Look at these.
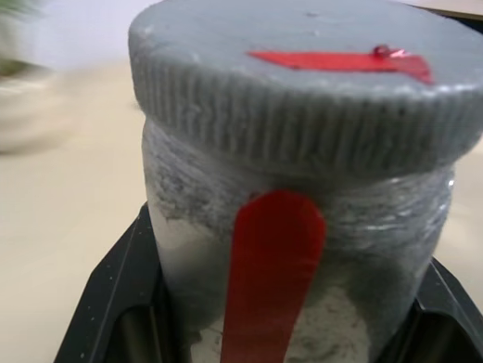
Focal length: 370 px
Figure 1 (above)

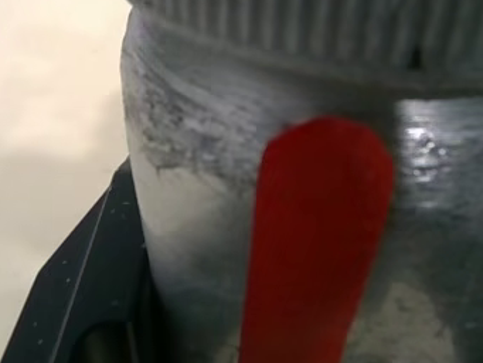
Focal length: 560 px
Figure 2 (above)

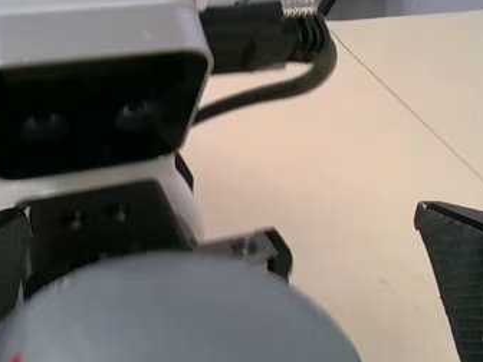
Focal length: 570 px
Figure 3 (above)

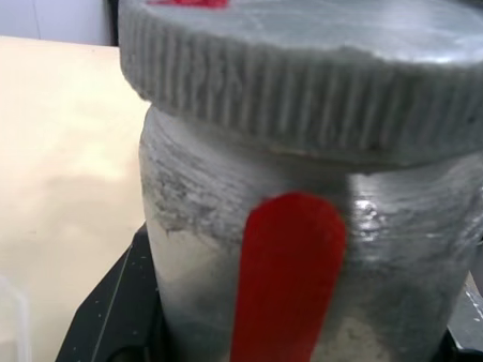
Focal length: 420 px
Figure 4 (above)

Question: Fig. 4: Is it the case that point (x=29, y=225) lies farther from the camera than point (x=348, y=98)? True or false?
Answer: True.

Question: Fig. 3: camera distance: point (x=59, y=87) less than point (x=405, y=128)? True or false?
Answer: True.

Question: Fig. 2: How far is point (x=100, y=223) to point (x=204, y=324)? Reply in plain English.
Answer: Looks like 1.9 cm.

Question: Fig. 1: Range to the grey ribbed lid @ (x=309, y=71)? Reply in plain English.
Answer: Roughly 4.8 cm from the viewpoint.

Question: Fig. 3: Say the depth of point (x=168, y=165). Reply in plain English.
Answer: Its depth is about 13.7 cm.

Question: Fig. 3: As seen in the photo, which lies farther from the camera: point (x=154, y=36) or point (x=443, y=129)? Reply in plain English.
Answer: Point (x=443, y=129), it's more distant.

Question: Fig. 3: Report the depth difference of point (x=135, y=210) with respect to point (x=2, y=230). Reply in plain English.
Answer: 4.1 cm.

